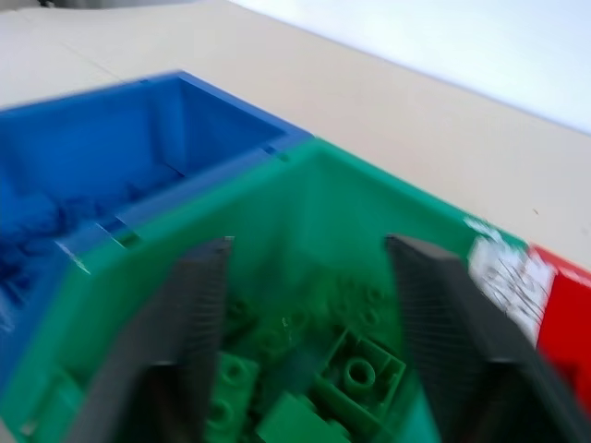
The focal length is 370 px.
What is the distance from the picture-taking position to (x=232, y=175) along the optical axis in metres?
0.158

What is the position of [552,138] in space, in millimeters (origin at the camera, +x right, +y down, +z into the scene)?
(308, -96, 422)

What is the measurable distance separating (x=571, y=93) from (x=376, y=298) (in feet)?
1.483

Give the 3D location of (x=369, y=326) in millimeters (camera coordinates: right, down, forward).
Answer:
(40, 53, 184)

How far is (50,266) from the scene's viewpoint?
4.54 inches

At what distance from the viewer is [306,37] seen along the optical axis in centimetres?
63.2

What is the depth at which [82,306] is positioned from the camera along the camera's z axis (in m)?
0.111

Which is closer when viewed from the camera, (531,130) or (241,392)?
(241,392)

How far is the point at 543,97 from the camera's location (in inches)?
18.58

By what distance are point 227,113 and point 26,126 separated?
108 millimetres

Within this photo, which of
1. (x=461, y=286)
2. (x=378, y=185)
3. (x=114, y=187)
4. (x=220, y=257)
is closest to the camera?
(x=461, y=286)

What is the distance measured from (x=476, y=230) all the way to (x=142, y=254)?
0.138 metres

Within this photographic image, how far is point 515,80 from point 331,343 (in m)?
0.484

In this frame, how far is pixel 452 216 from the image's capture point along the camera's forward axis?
6.50 inches

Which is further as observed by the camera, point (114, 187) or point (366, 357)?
point (114, 187)

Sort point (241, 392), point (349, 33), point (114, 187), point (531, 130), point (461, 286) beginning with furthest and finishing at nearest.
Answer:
1. point (349, 33)
2. point (531, 130)
3. point (114, 187)
4. point (241, 392)
5. point (461, 286)

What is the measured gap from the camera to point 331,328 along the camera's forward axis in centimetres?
18.7

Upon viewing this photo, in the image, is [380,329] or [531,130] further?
[531,130]

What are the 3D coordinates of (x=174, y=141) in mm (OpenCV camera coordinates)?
(-83, -57, 261)

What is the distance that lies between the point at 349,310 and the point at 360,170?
0.073 metres

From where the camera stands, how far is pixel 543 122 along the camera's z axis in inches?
17.90

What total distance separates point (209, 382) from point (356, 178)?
135 mm

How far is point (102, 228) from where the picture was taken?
4.91 inches
